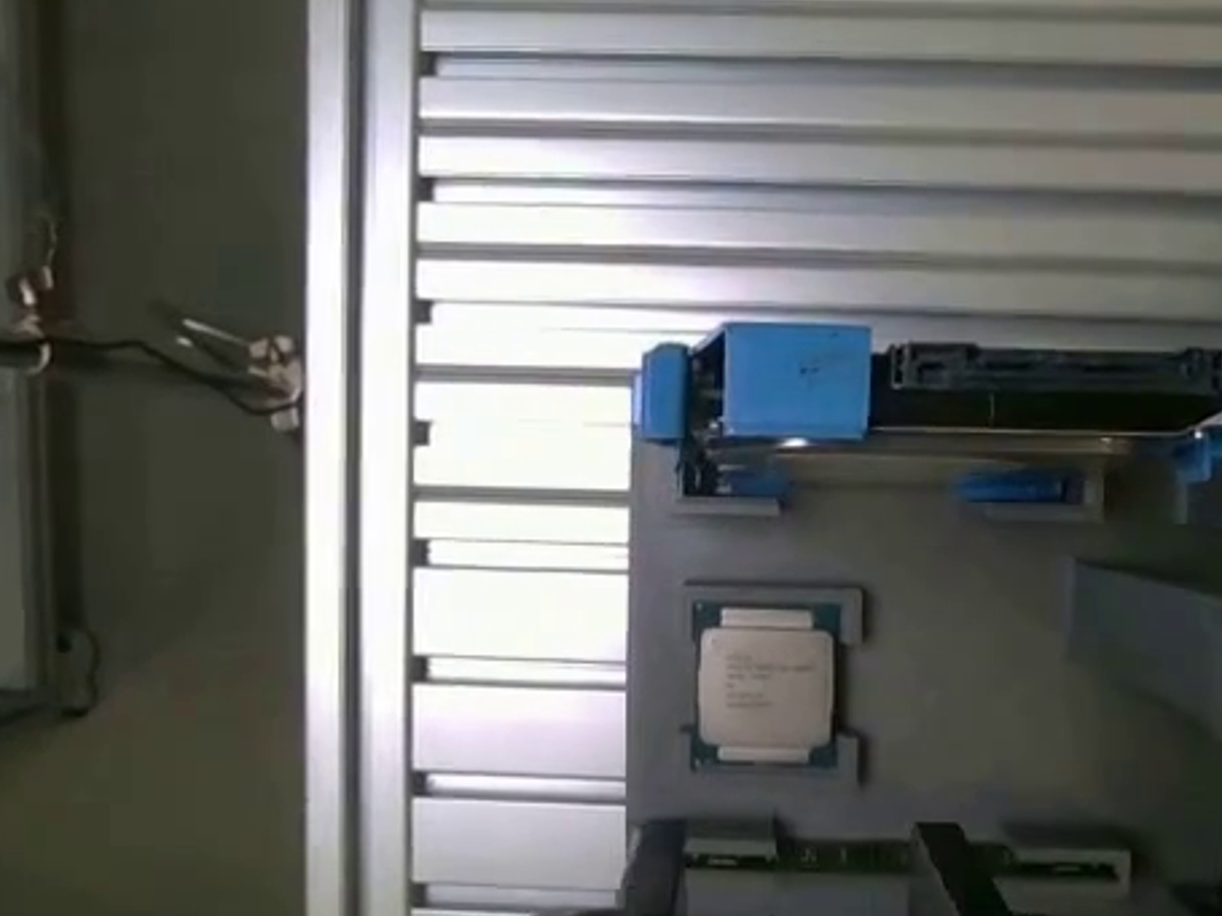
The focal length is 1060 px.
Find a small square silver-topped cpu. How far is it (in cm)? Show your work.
Position in the image: (769, 680)
Opposite edges: (699, 694), (833, 694)
Span in pixels = 833 - 699 = 134 px
Physical span ~ 4.2 cm
Distance = focal length * physical span / span in pixels = 1060 * 4.2 / 134 = 33.2 cm
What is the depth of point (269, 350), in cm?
91.6
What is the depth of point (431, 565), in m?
0.359
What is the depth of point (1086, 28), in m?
0.336
